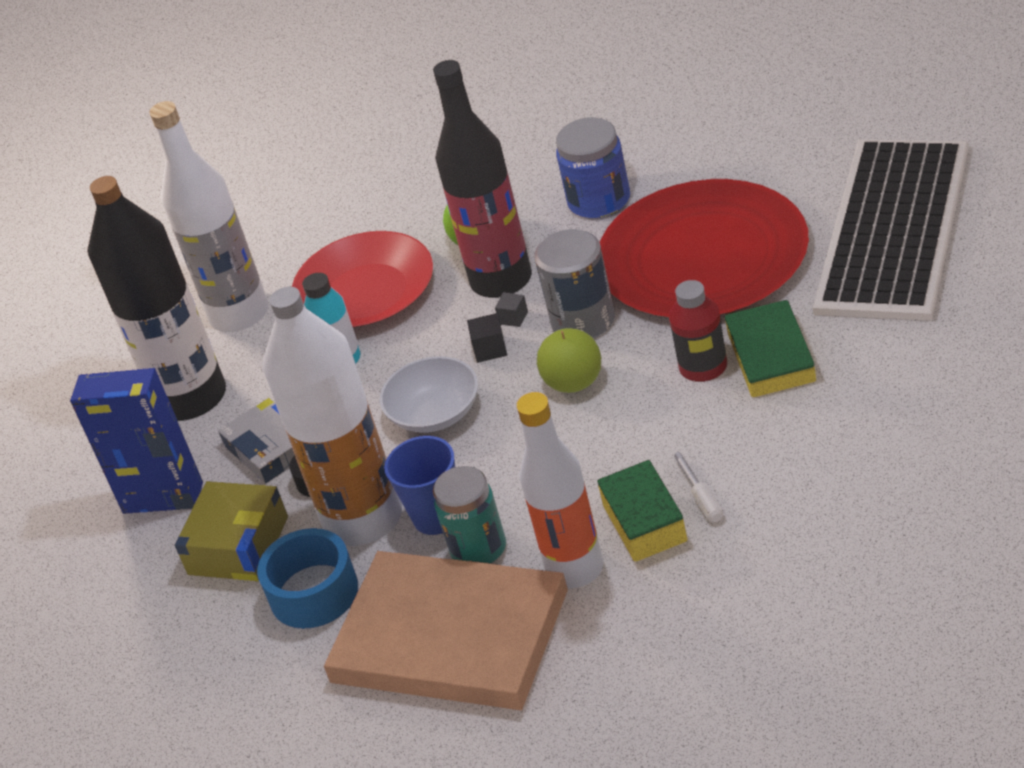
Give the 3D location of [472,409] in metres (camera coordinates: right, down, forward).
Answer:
(-0.044, 0.028, 2.295)

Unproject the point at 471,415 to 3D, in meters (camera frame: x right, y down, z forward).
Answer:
(-0.045, 0.035, 2.288)

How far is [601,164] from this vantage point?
95.97 inches

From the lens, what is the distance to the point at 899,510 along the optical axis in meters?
2.068

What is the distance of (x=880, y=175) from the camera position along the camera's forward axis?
2.425 metres

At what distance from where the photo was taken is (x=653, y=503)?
2.085m

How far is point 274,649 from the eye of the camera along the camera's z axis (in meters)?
2.094

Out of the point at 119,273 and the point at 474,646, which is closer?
the point at 474,646

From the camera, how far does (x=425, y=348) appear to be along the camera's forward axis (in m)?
2.385

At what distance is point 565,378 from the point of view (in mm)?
2244

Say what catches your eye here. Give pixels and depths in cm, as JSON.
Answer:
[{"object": "block", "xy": [511, 309], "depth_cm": 236.4}]

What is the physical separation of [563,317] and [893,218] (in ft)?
1.307

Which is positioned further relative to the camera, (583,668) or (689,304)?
(689,304)

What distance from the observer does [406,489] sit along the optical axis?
2.109 meters

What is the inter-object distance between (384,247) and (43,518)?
526 mm

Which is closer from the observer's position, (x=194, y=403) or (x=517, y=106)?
(x=194, y=403)

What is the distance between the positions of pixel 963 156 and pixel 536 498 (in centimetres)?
76.3

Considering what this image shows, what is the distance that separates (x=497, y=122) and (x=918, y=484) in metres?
0.851
